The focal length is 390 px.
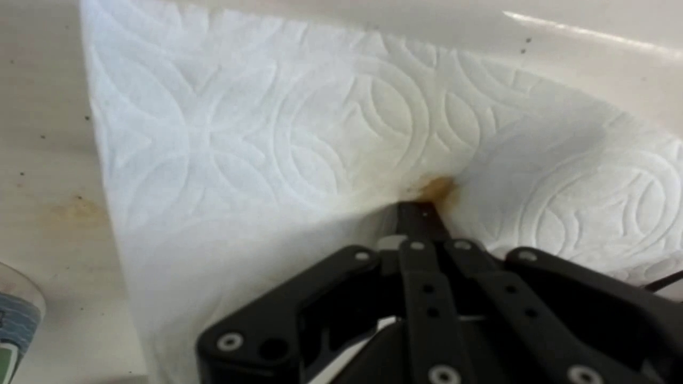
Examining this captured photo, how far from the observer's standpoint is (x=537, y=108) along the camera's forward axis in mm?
138

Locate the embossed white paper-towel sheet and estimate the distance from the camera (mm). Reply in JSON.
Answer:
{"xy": [224, 134], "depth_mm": 135}

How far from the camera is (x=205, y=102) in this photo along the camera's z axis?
130 mm

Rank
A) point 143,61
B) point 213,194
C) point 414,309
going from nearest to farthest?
point 414,309
point 143,61
point 213,194

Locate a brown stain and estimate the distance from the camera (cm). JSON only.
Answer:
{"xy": [439, 191], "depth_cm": 15.8}

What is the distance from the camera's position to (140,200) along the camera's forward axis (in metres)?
0.141

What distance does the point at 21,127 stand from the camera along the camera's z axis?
0.455 feet

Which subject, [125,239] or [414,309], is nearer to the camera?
[414,309]

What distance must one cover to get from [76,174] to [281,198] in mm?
80

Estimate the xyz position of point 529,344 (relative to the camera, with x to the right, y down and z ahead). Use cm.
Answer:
(3.6, 3.0, 7.7)

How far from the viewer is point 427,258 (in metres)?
0.120

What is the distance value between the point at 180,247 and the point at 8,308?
0.089m

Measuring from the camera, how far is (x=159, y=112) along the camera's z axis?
0.427 ft

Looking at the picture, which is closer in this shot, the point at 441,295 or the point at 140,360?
the point at 441,295

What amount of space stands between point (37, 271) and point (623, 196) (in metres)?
0.253

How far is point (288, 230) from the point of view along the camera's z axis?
0.155 metres

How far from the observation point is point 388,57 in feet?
0.424

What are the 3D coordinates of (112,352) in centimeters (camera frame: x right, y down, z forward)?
(-13.2, 9.1, 22.4)

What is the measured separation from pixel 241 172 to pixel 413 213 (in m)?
0.068
